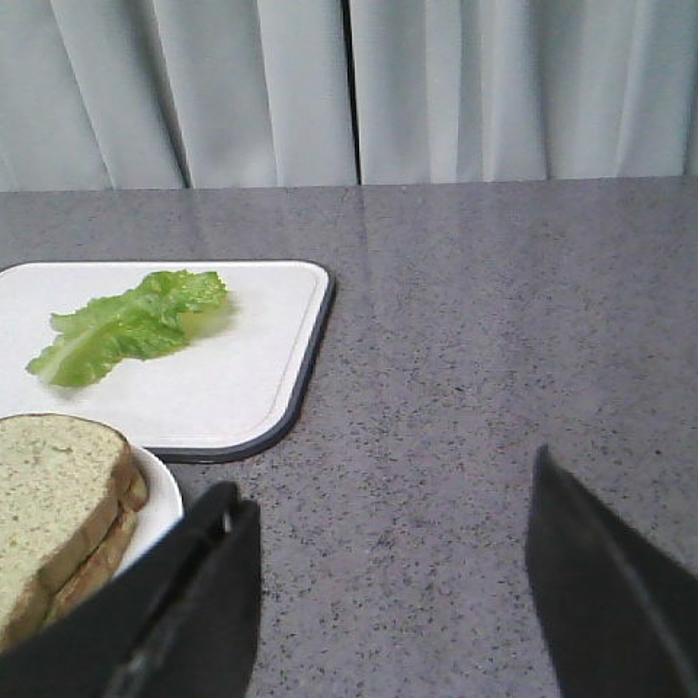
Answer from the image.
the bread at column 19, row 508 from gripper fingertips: 30.2 cm.
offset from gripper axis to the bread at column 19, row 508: Left 17.9 cm, then down 13.4 cm.
